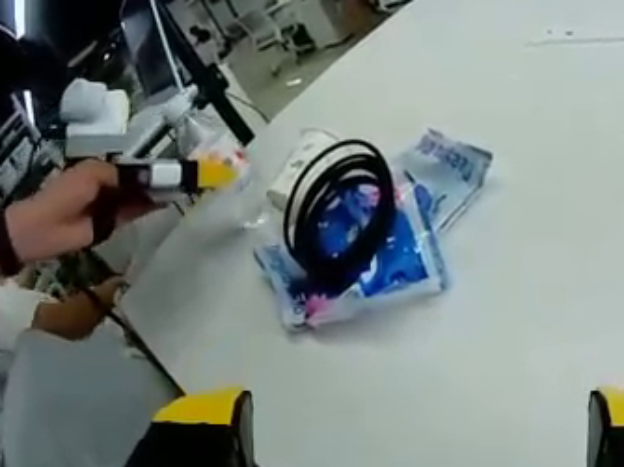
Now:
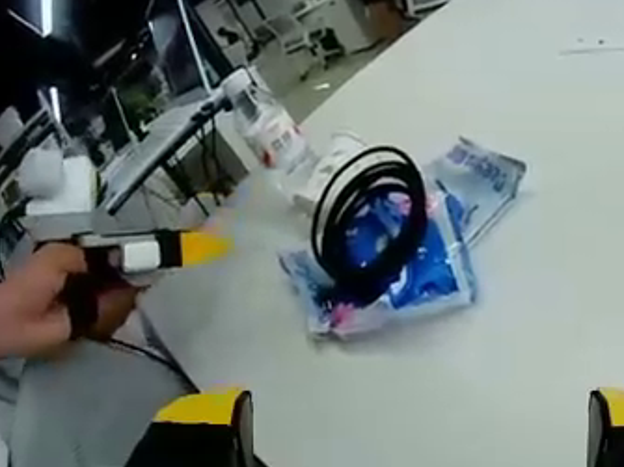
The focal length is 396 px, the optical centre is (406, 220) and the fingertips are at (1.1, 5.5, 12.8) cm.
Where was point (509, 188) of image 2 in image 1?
[476, 178]
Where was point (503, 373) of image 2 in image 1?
[476, 359]
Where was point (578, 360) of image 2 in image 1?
[550, 347]
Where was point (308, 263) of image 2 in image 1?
[281, 256]
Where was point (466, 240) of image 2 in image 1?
[435, 229]
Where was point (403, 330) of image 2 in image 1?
[375, 318]
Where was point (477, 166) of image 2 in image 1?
[445, 157]
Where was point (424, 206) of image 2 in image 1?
[393, 197]
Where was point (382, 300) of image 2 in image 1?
[353, 289]
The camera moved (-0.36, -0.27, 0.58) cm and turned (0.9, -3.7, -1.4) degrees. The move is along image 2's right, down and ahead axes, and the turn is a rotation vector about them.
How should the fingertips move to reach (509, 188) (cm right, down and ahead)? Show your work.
In image 1: (476, 178)
Lens distortion: small
With the camera's turn undone = (476, 178) rotated by (-0.9, 3.7, 1.4) degrees = (504, 186)
Parallax in x = 504 - 509 = -5 px, too small to triangulate
Depth ≈ 29.9 cm
Right of the camera ≈ 8.0 cm
Down from the camera ≈ -2.5 cm
Offset = (right, down, depth) - fingertips = (8.0, -2.5, 29.9) - (1.1, 5.5, 12.8) = (6.9, -8.0, 17.1) cm
Is that point where the fingertips would close? no
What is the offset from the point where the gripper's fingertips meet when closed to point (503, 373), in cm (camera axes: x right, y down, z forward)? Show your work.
In image 1: (476, 359)
Lens distortion: too large to triangulate
Depth ≈ 21.0 cm
Right of the camera ≈ 5.6 cm
Down from the camera ≈ 8.7 cm
Offset = (right, down, depth) - fingertips = (5.6, 8.7, 21.0) - (1.1, 5.5, 12.8) = (4.5, 3.2, 8.2) cm
Is that point where the fingertips would close? no
